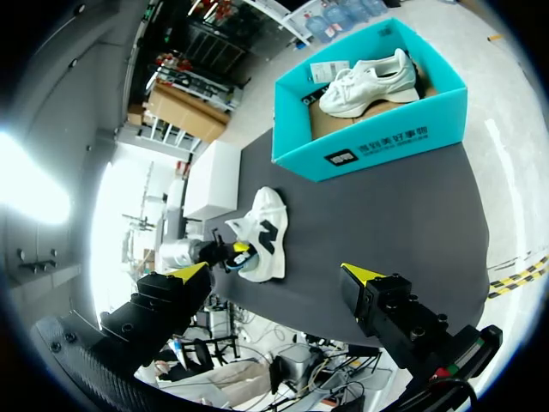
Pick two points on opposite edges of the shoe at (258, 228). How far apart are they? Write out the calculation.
Real size ≈ 23.6 cm
Opposite edges: (253, 201), (268, 279)
Apparent size = √((268 − 253)² + (279 − 201)²) = 79 px
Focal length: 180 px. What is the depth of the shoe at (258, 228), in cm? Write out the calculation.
Depth = focal length × real size ÷ apparent size = 180 × 23.6 ÷ 79 = 53.8 cm
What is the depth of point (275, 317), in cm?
48.2
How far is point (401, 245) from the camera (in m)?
0.286
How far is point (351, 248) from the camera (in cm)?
36.9
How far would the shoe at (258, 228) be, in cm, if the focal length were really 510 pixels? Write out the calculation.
Depth = focal length × real size ÷ apparent size = 510 × 23.6 ÷ 79 = 152.4 cm
